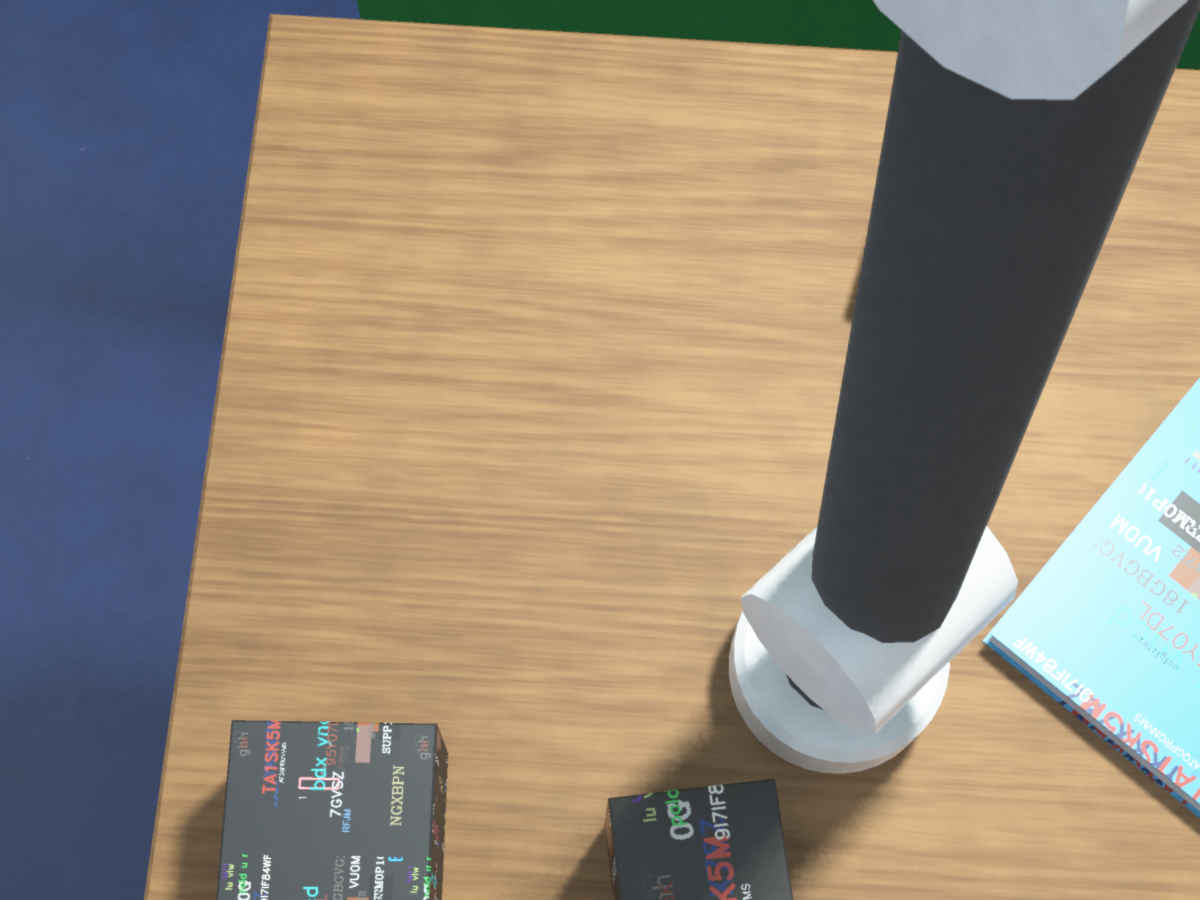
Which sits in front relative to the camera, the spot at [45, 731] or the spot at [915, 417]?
spot at [915, 417]

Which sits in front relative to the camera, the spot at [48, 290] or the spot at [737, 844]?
spot at [737, 844]

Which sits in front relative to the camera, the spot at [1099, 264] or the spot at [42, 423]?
spot at [1099, 264]

